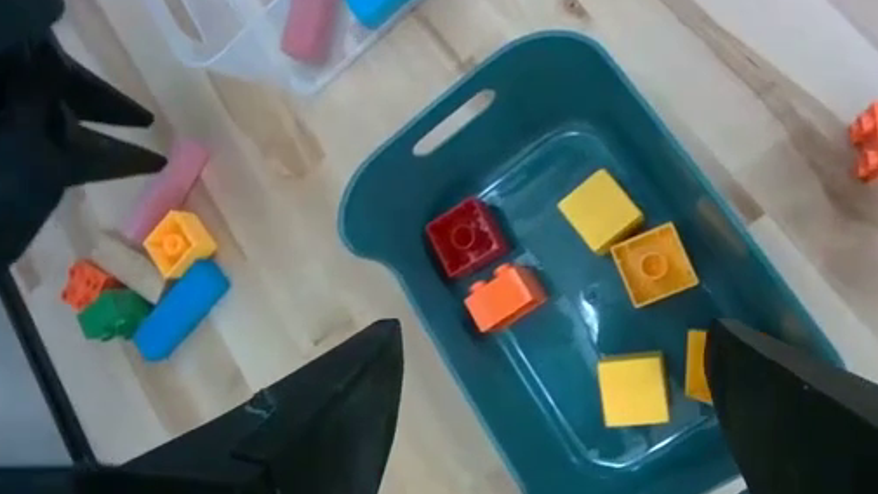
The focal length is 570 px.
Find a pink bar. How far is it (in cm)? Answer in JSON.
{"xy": [166, 192], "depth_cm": 38.1}
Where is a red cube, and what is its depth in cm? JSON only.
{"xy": [465, 230], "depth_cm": 30.4}
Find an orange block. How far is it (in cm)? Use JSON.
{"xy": [510, 296], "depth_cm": 28.1}
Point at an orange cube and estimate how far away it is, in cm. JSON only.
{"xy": [89, 280], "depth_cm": 38.8}
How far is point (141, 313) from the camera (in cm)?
38.0
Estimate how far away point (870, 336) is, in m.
0.263
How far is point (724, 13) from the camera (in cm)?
29.3
